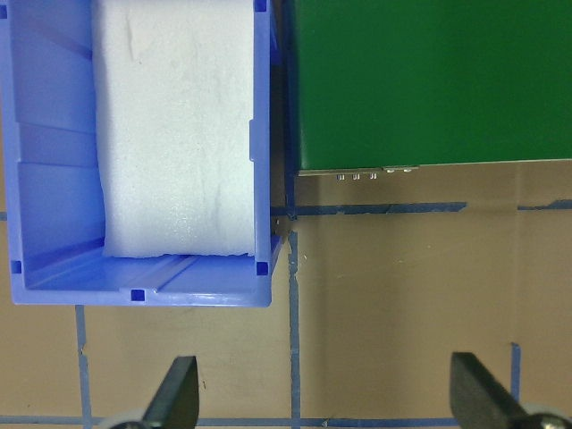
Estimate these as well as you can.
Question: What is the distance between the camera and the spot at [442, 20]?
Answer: Approximately 344mm.

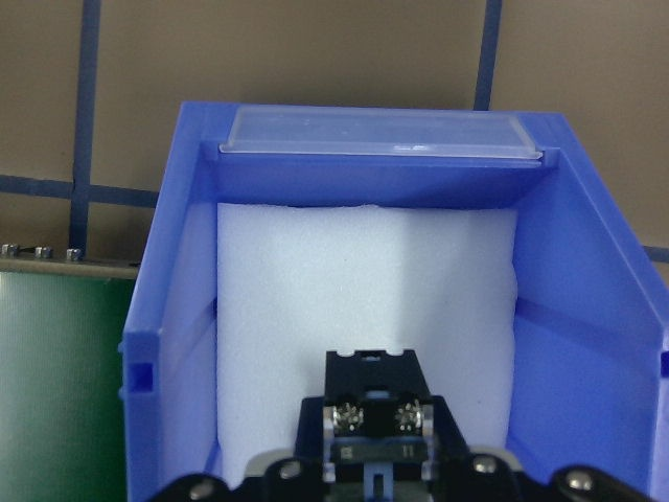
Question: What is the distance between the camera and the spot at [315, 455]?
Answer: Approximately 122mm.

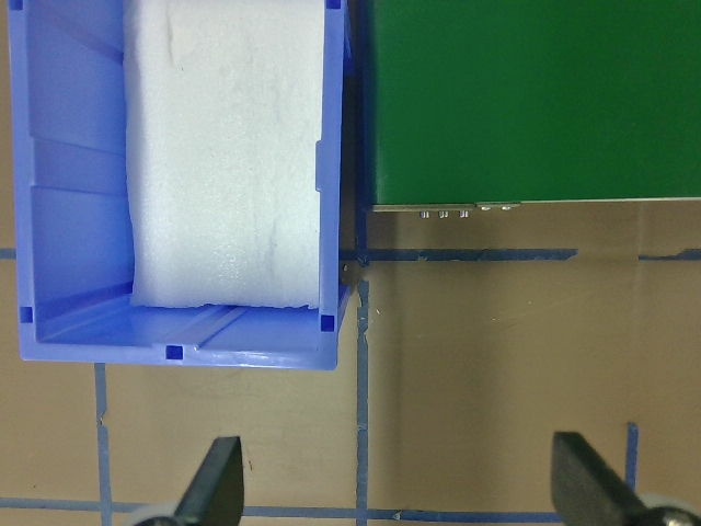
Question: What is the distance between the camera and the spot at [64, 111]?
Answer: Approximately 344mm.

